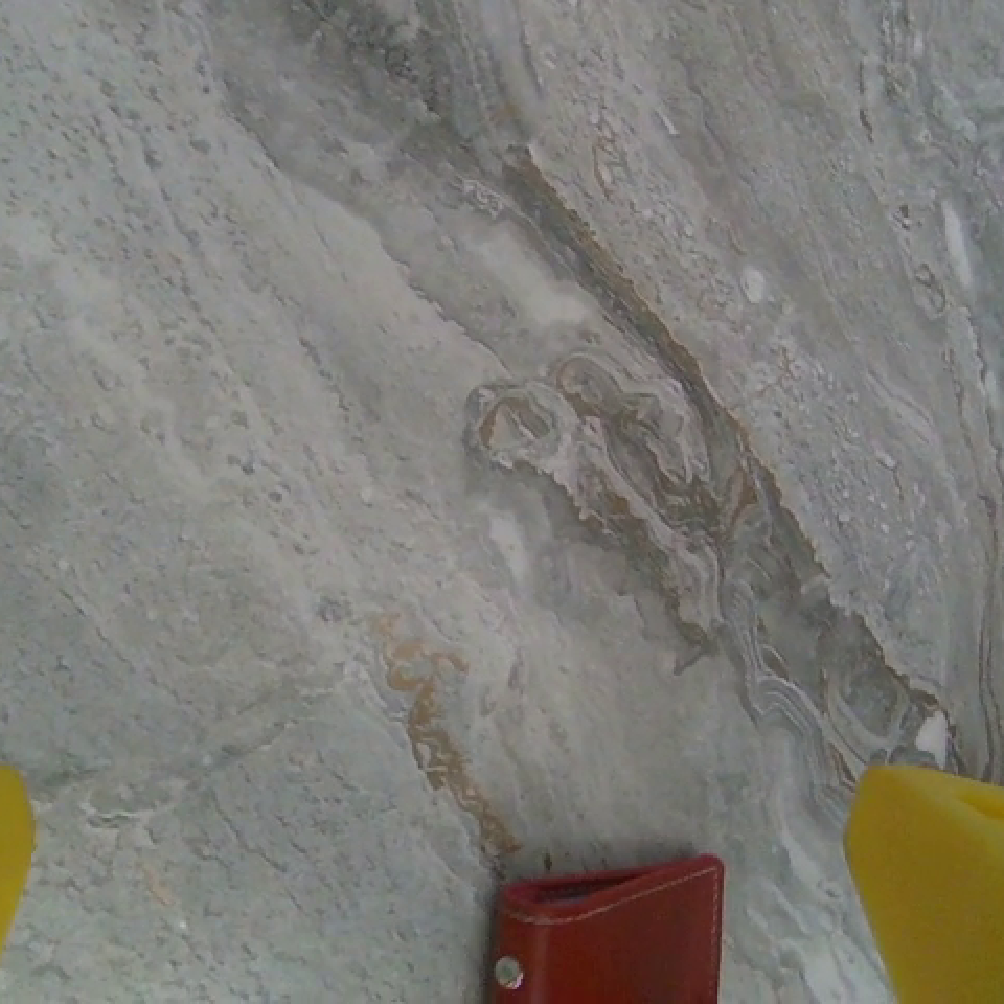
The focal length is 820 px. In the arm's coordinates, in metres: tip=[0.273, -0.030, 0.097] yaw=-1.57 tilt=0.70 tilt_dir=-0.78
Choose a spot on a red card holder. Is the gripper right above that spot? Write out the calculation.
Red card holder: at (632, 936)
Going straight down, the gripper lands at: (224, 687)
Offset right in the picture ≈ 0.101 m
Offset up in the picture ≈ -0.071 m
Picture right, in the arm's axes = (cos(yaw), sin(yaw)) = (cos(-1.57), sin(-1.57)) = (0.001, -1.000)
Picture up, in the arm's axes = (-sin(yaw), cos(yaw)) = (1.000, 0.001)
Move = offset right × picture right + offset up × picture up = 0.101 × (0.001, -1.000) + (-0.071) × (1.000, 0.001) = (-0.071, -0.101) m
Goal = tip + move = (0.273, -0.030) + (-0.071, -0.101) = (0.202, -0.131) m
Length of the move = √((-0.071)² + (-0.101)²) = 0.123 m
Lined up (within 0.02 m)? 0.123 ≥ 0.02, so no
